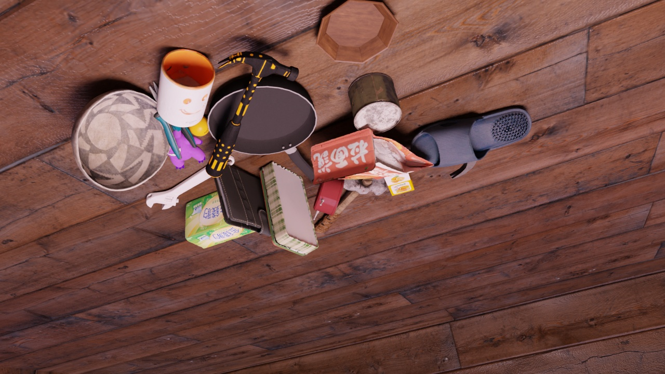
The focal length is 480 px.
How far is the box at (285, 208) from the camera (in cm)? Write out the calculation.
Opposite edges: (274, 162), (296, 253)
Actual size across the line of sight ≈ 21.1 cm
Size in pixels = √((296 - 274)² + (253 - 162)²) = 94 px
Depth = focal length · actual size / size in pixels = 480 · 21.1 / 94 = 107.7 cm
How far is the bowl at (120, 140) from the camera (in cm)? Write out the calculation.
Opposite edges: (120, 90), (120, 191)
Actual size across the line of sight ≈ 17.8 cm
Size in pixels = 191 - 90 = 101 px
Depth = focal length · actual size / size in pixels = 480 · 17.8 / 101 = 84.6 cm
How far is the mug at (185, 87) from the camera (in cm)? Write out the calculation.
Opposite edges: (183, 48), (183, 127)
Actual size across the line of sight ≈ 13.1 cm
Size in pixels = 127 - 48 = 79 px
Depth = focal length · actual size / size in pixels = 480 · 13.1 / 79 = 79.6 cm
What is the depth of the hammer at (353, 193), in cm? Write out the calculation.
Opposite edges: (315, 225), (384, 180)
Actual size across the line of sight ≈ 22.1 cm
Size in pixels = √((384 - 315)² + (225 - 180)²) = 82 px
Depth = focal length · actual size / size in pixels = 480 · 22.1 / 82 = 129.4 cm
